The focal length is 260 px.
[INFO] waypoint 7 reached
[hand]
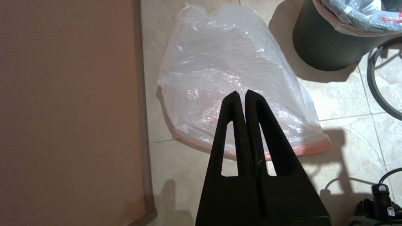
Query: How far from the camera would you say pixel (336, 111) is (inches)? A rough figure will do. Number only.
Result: 26
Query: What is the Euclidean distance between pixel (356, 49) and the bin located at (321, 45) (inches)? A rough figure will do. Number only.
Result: 3
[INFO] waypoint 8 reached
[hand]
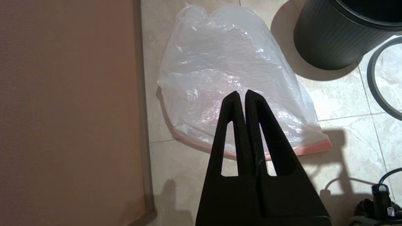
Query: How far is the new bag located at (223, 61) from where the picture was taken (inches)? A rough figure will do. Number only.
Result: 22
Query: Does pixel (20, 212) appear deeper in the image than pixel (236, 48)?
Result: Nope.
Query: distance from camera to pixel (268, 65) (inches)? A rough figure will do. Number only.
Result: 22
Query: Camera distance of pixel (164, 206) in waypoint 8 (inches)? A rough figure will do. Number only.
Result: 26
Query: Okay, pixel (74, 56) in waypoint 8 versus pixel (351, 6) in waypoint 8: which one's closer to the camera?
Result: pixel (74, 56) in waypoint 8
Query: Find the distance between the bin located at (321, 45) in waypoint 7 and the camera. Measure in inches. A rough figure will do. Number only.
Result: 23
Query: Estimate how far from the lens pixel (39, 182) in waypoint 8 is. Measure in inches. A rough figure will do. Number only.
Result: 12
